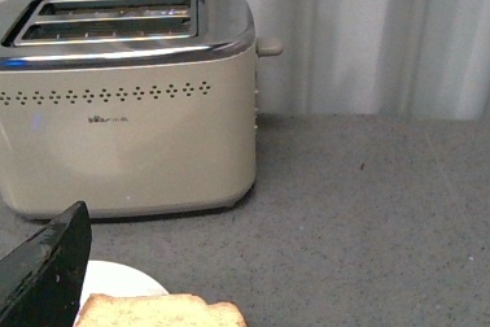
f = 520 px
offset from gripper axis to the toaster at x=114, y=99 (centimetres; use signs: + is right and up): -12, -14
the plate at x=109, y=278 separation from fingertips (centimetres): 37
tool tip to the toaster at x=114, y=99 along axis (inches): 11
